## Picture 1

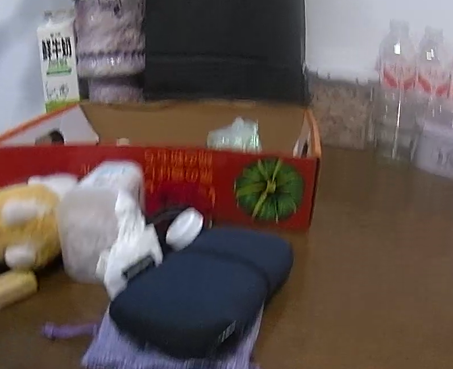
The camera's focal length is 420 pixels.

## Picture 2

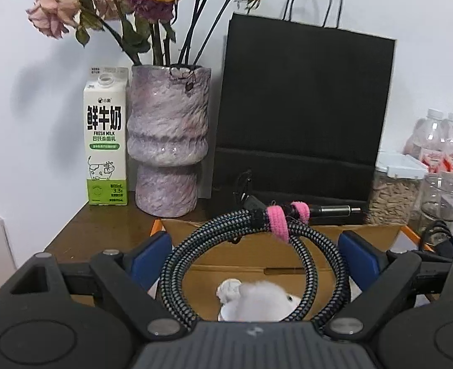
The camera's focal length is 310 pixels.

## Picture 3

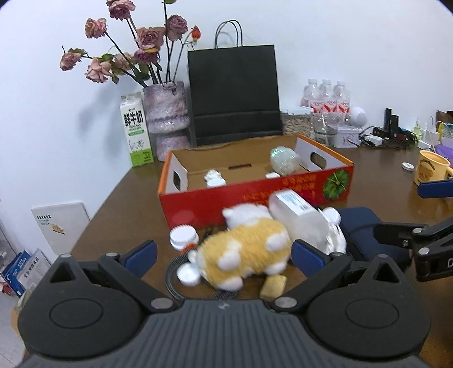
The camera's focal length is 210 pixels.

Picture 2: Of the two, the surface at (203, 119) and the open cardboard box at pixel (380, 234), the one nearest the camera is the open cardboard box at pixel (380, 234).
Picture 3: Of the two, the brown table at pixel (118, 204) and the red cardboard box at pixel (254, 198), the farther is the brown table.
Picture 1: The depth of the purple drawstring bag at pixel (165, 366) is 0.199 metres.
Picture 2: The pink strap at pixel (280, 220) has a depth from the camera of 0.157 metres.
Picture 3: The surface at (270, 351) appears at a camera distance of 0.040 metres.
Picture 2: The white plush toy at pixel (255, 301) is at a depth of 0.262 metres.
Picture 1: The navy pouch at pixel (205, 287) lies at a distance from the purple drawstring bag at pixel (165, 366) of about 0.047 metres.
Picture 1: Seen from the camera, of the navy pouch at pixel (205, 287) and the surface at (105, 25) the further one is the surface at (105, 25).
